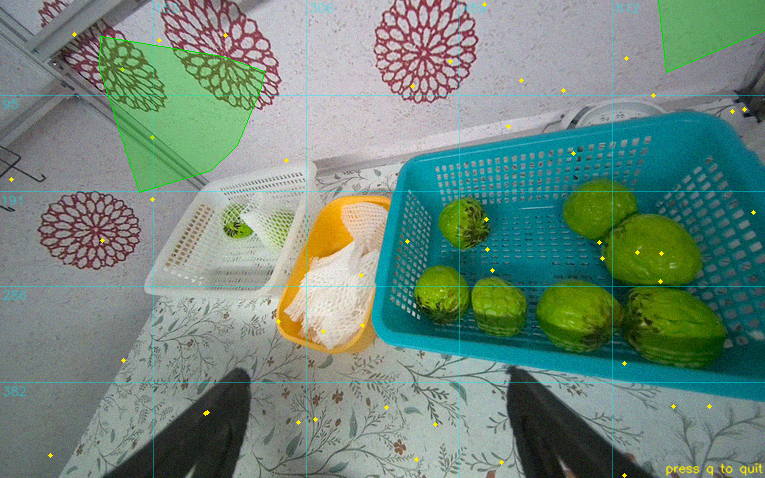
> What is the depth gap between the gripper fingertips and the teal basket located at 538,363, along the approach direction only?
about 0.074 m
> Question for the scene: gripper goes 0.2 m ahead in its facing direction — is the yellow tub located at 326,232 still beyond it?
yep
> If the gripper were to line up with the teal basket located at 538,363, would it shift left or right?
right
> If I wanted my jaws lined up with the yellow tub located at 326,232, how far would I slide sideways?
left 0.104 m
